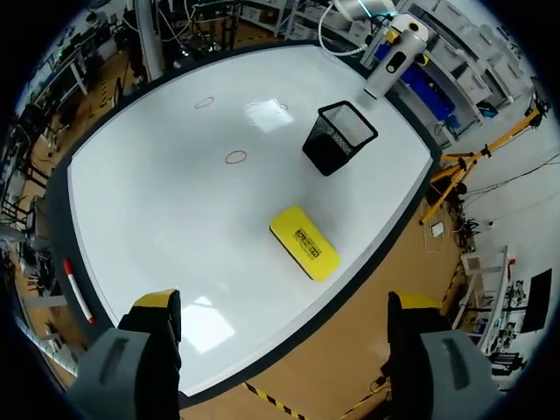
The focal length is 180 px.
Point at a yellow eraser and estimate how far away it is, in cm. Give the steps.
Pixel: (292, 227)
Opposite edges: (281, 214), (330, 273)
Apparent span = sqrt((330 - 281)^2 + (273 - 214)^2) = 77 px
Real span: about 10.9 cm
Depth = focal length * real span / apparent span = 180 * 10.9 / 77 = 25.5 cm
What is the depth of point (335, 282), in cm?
27.1
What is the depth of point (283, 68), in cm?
38.0
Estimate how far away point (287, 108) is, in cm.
33.9
